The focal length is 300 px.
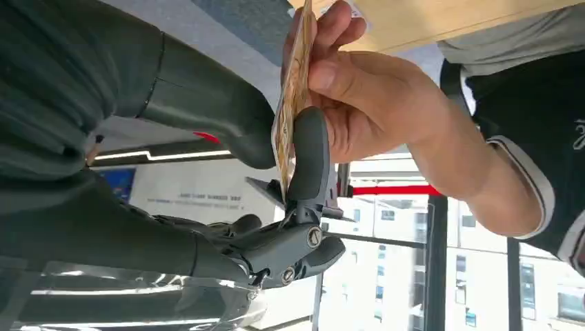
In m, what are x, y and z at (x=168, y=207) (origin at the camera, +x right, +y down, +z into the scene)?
(-1.792, 0.569, 4.291)

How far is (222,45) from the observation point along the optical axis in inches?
77.11

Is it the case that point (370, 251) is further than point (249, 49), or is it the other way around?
point (370, 251)

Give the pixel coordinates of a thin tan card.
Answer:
(288, 110)

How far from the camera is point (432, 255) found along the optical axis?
301.3cm

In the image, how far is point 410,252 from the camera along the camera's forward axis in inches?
142.47

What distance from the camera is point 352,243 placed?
400.3 centimetres

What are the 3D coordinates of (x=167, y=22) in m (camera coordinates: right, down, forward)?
(-0.755, -0.874, 1.778)

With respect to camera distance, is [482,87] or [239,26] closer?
[482,87]

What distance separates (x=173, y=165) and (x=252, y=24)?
3.298m

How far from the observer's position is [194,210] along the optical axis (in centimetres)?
402.2

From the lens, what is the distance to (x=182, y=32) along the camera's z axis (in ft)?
6.111

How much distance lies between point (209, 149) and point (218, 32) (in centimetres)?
262.5

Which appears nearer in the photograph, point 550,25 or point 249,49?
point 550,25

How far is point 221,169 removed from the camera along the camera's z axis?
13.111 ft

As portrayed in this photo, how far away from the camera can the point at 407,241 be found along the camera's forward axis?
12.186 ft

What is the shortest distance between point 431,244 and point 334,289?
1.477m

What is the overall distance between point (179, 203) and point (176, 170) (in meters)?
0.539
